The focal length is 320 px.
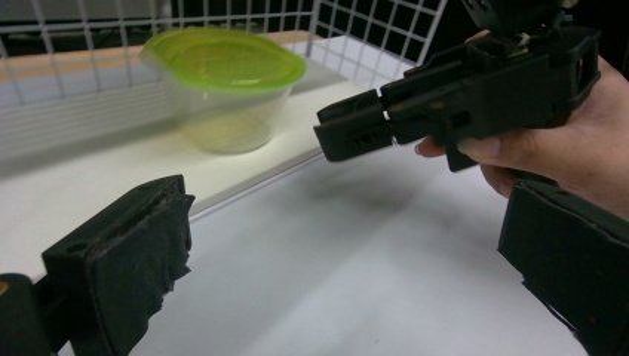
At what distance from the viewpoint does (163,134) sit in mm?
244

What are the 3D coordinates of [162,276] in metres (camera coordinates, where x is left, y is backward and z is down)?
(0.036, -0.076, 0.023)

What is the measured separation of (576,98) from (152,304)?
18.0cm

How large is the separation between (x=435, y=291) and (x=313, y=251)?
0.265 feet

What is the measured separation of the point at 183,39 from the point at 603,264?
26.4 cm

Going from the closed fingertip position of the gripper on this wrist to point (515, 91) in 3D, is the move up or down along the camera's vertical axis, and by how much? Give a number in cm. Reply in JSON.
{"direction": "up", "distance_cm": 4.6}

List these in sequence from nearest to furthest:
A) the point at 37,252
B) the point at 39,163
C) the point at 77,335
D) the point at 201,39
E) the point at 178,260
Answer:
the point at 77,335
the point at 178,260
the point at 37,252
the point at 39,163
the point at 201,39

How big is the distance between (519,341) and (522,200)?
0.502ft

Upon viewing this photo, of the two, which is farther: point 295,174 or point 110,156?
point 295,174

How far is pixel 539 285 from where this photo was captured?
78 millimetres

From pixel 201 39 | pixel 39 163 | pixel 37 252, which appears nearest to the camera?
pixel 37 252

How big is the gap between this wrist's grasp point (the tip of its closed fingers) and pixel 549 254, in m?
0.061

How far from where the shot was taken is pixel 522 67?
0.138 metres

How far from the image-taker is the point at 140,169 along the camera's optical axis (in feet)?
0.691

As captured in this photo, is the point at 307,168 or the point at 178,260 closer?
the point at 178,260

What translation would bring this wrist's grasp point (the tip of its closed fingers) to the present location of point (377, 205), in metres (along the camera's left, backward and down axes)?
(-0.040, -0.141, 0.014)

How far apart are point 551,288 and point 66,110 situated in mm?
303

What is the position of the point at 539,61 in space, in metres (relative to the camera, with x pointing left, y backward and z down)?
(-0.097, -0.138, -0.050)

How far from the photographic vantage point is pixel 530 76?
13.9 cm

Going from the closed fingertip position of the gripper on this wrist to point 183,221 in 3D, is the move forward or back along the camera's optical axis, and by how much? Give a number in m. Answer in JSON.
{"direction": "back", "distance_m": 0.030}

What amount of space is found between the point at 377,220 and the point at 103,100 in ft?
0.786

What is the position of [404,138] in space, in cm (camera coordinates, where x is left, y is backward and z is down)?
(-4.7, -17.0, -2.1)

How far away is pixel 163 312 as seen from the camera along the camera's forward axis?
0.159 meters

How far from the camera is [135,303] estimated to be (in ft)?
0.219

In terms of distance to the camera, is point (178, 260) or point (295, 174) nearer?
point (178, 260)

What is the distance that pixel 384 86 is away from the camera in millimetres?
207

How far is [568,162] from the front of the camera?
152 mm
